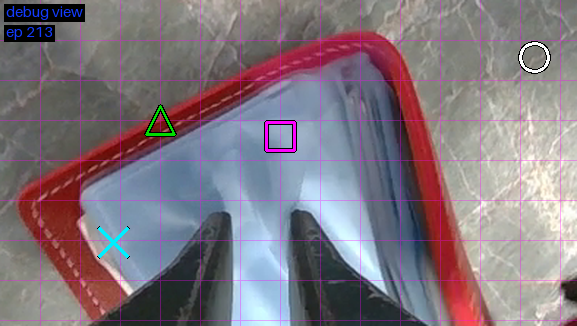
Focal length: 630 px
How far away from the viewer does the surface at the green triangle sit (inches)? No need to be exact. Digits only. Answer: 5
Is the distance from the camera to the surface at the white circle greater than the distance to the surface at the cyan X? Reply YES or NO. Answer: YES
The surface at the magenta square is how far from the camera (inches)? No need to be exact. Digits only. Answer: 6
